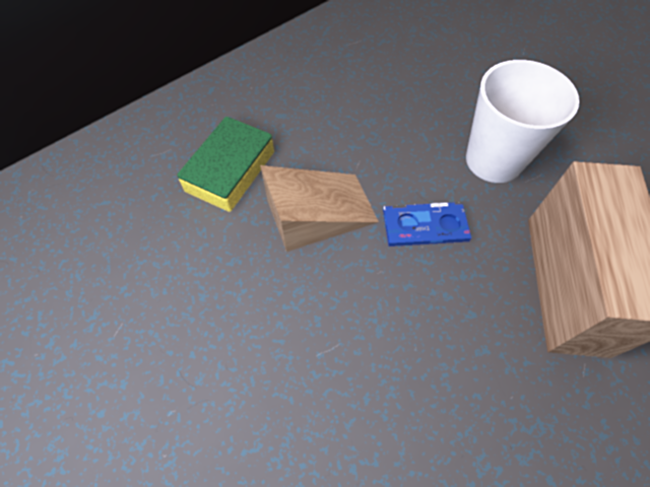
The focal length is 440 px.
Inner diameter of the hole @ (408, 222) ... 23 mm
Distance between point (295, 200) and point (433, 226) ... 148 mm
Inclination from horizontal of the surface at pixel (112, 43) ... 90°
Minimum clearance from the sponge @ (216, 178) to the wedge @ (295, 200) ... 28 mm
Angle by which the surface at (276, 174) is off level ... 31°
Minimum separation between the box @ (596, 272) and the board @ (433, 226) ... 64 mm
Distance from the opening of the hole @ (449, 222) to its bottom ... 6 mm
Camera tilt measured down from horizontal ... 62°
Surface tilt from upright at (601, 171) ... 90°
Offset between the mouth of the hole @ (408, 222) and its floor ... 6 mm
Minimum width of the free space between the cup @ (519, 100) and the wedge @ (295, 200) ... 126 mm
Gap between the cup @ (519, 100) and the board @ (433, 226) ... 46 mm
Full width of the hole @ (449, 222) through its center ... 23 mm
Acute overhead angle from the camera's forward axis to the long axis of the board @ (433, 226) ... 86°
